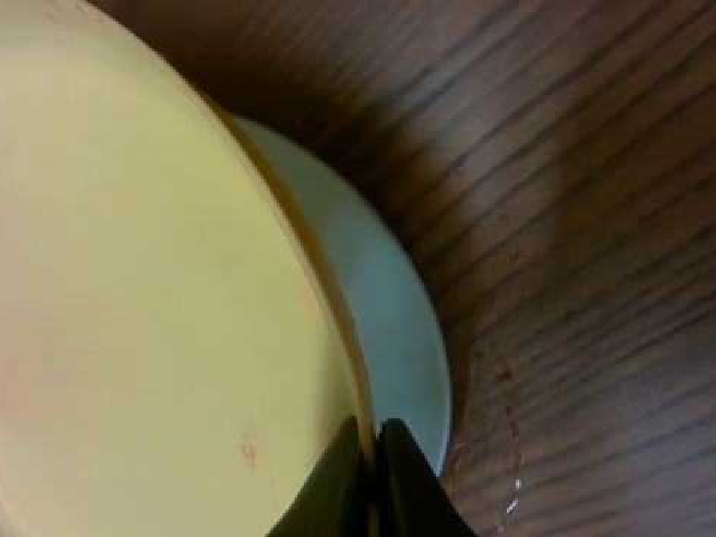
Tell me the distance between the camera and the point at 594,500.
Options: 113 millimeters | 166 millimeters
166 millimeters
Which has the larger depth value, the point at 560,220 or the point at 357,431?
Options: the point at 560,220 | the point at 357,431
the point at 560,220
Which one is more in the foreground, the point at 689,52 or the point at 533,340?
Options: the point at 533,340 | the point at 689,52
the point at 689,52
Is the point at 424,384 out past 90 millimeters from the camera?
Options: Yes | No
Yes
Report the depth value at the point at 419,175.
Options: 154 millimeters | 42 millimeters | 80 millimeters
154 millimeters
